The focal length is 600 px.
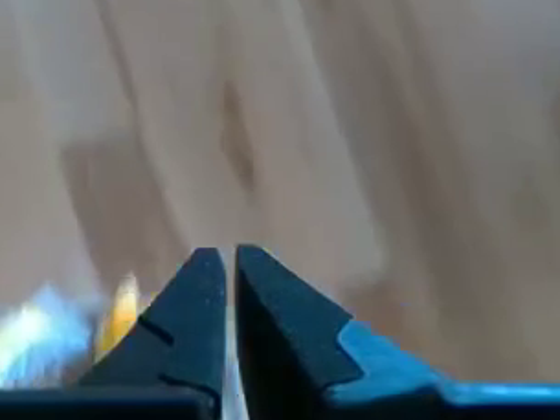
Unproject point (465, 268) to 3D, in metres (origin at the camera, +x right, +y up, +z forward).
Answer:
(0.084, -0.027, 0.298)

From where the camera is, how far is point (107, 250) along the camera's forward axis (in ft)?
0.857

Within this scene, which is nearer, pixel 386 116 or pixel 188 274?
pixel 188 274

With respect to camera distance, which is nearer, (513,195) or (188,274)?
(188,274)

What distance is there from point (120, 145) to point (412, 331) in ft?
0.520

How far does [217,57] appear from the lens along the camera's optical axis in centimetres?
27.6

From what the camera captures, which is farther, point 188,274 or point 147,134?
point 147,134

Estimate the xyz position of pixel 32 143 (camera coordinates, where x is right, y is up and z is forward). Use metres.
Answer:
(-0.112, 0.030, 0.255)

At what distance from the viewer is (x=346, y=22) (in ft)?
0.953

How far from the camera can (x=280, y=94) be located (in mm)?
282

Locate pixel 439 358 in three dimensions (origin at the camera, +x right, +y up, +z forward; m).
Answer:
(0.071, -0.067, 0.293)

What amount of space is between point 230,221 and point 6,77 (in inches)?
4.83

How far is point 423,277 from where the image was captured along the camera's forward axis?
0.962 ft

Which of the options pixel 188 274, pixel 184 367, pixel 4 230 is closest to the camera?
pixel 184 367

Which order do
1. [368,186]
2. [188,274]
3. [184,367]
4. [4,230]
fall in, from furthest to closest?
[368,186] > [4,230] > [188,274] > [184,367]

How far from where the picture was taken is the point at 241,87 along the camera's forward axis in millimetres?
278

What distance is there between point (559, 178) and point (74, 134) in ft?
0.758

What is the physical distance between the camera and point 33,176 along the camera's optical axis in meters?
0.255

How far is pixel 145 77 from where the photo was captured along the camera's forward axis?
0.268 meters

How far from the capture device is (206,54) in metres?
0.275

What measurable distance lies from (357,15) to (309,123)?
59 millimetres

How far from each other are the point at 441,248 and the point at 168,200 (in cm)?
12.9

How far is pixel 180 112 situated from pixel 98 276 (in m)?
0.084
